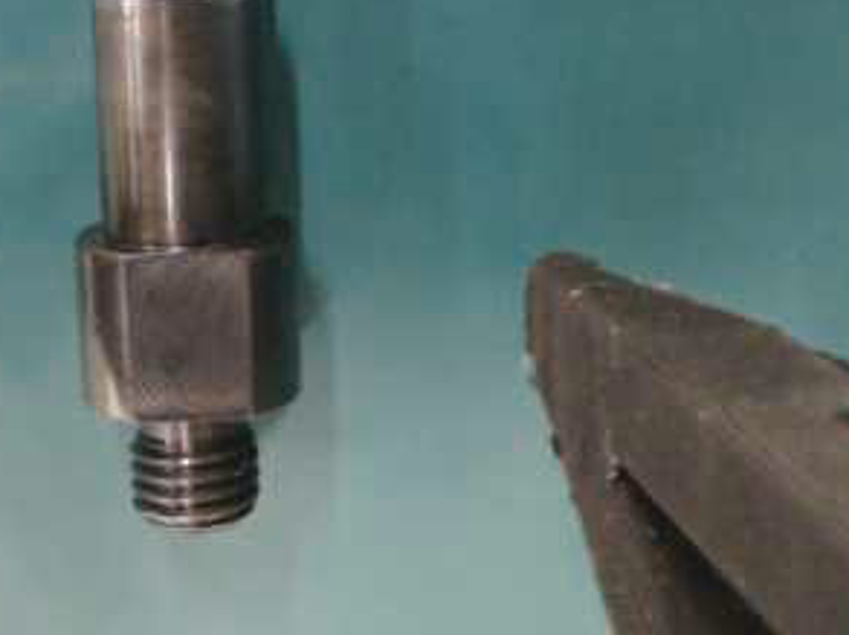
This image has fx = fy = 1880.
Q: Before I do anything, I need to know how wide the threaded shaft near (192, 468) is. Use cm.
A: 1.1 cm.
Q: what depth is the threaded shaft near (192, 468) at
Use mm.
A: 169 mm.
